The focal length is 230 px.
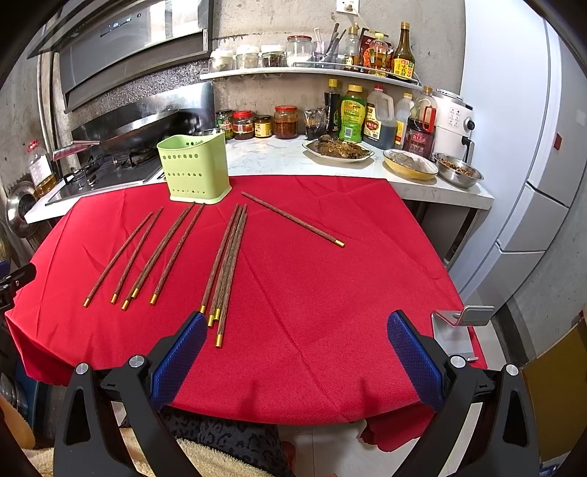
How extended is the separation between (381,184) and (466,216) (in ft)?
1.643

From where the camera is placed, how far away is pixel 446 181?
61.1 centimetres

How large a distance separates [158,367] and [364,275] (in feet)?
0.954

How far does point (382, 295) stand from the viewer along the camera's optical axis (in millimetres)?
287

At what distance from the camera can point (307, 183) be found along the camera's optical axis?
50.8cm

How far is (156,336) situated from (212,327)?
78 mm

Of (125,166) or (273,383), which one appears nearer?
(273,383)

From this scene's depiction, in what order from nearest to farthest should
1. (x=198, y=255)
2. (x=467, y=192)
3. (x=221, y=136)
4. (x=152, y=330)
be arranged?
1. (x=152, y=330)
2. (x=198, y=255)
3. (x=221, y=136)
4. (x=467, y=192)

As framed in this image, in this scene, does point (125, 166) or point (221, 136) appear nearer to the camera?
point (221, 136)

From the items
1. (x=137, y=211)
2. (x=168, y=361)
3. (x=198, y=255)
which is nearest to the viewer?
(x=168, y=361)

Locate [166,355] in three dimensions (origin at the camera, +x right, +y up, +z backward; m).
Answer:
(-0.050, -0.040, -0.069)

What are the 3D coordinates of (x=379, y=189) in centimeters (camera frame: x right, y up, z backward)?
(19.8, 14.7, -50.1)

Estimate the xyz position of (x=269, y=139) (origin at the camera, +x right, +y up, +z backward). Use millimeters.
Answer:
(-105, 429, -799)

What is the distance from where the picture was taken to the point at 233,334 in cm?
24.2

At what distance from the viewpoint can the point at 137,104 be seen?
0.674 metres

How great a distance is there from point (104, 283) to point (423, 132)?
3.136ft

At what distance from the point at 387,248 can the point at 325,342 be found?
0.641ft

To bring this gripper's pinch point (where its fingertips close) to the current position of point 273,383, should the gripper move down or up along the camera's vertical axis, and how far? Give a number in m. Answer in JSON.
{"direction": "down", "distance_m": 0.100}

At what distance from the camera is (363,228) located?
392mm

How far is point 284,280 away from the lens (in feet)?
1.000

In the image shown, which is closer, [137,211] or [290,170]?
[137,211]

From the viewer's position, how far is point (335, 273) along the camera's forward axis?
1.031 ft

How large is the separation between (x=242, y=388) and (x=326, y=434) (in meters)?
0.722

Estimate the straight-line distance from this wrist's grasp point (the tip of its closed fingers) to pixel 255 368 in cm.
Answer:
13.1

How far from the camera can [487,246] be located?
657 mm

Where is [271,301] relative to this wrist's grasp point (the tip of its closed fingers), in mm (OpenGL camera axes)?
(-33, -27, -150)

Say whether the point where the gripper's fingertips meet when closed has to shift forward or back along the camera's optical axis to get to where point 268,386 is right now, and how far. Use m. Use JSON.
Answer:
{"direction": "forward", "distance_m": 0.071}
